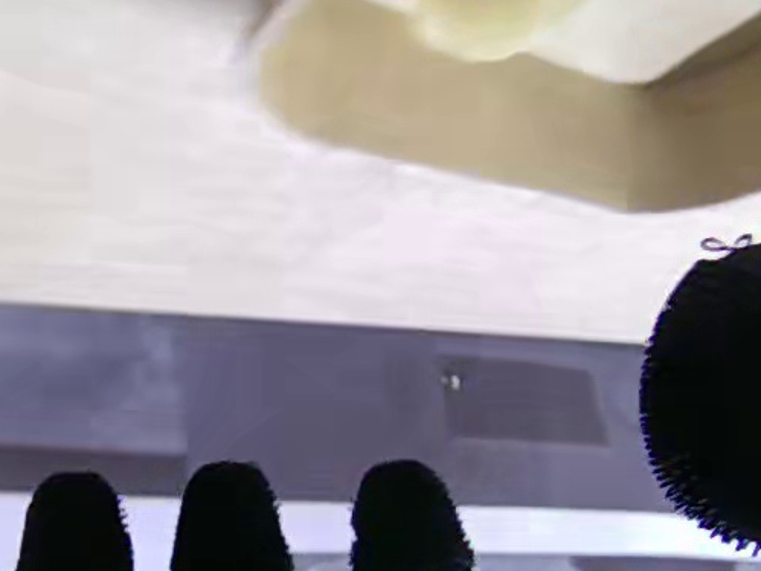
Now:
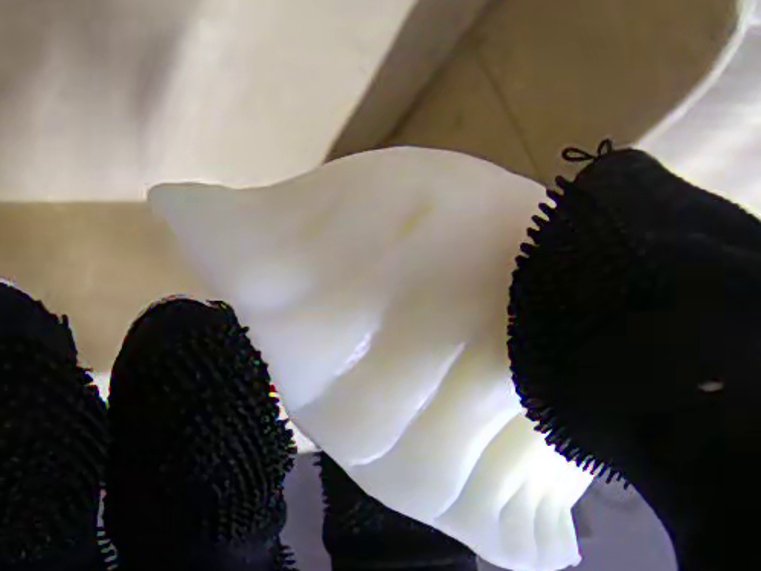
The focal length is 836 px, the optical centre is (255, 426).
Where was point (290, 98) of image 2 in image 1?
[689, 7]
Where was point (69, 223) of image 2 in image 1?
[488, 65]
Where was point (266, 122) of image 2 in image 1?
[657, 22]
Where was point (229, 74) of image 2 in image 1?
out of view
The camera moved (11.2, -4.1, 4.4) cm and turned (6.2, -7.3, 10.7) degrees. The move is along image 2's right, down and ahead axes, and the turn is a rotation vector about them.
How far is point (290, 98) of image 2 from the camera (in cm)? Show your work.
Match in image 1: (689, 7)
Lens distortion: small
Corrected for the turn = (689, 7) rotated by (-6.2, 7.3, -10.7) degrees = (724, 7)
Parallax in x = 724 - 290 = 434 px
Pixels from centre = 724 - 255 = 469 px
Depth = (focal length * move right - pixels from centre * move ahead) / parallax = (836 * 11.2 - 469 * 4.4) / 434 = (9363.2 - 2063.6) / 434 = 7299.6 / 434 = 16.8 cm
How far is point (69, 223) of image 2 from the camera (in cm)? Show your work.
Match in image 1: (488, 65)
Lens distortion: small
Corrected for the turn = (488, 65) rotated by (-6.2, 7.3, -10.7) degrees = (530, 110)
Parallax in x = 530 - 69 = 461 px
Pixels from centre = 530 - 255 = 275 px
Depth = (focal length * move right - pixels from centre * move ahead) / parallax = (836 * 11.2 - 275 * 4.4) / 461 = (9363.2 - 1210) / 461 = 8153.2 / 461 = 17.7 cm
